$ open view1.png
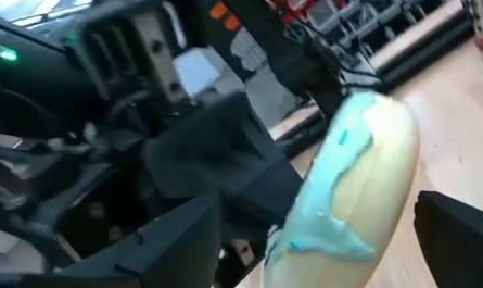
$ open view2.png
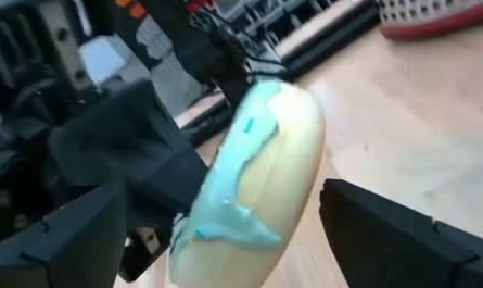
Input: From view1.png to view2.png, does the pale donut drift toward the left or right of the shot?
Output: Left.
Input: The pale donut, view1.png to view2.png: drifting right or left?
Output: Left.
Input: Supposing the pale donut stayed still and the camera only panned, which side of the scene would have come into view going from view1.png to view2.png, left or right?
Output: Right.
